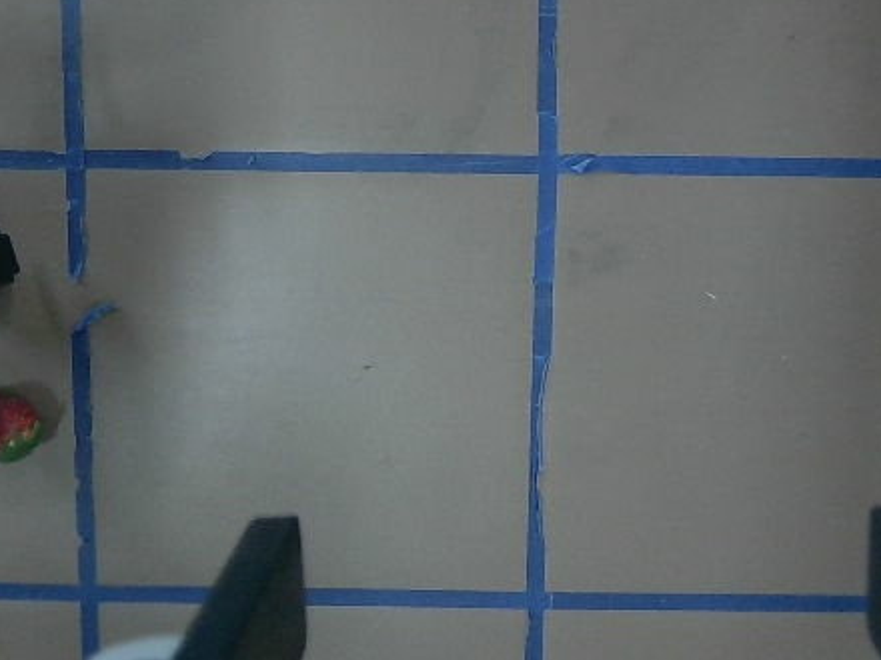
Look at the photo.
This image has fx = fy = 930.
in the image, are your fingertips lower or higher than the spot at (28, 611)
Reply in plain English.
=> The fingertips are higher in the image.
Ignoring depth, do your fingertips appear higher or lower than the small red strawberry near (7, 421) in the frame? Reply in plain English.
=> In the frame, the fingertips appear lower than the small red strawberry near (7, 421).
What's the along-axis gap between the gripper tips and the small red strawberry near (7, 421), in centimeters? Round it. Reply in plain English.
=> The small red strawberry near (7, 421) lies ahead of the gripper tips, along the gripper axis, by 30 cm.
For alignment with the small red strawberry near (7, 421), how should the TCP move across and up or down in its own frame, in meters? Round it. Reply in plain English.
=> The alignment correction needed for the small red strawberry near (7, 421) in gripper coordinates is 0.27 m to the left and 0.09 m down.
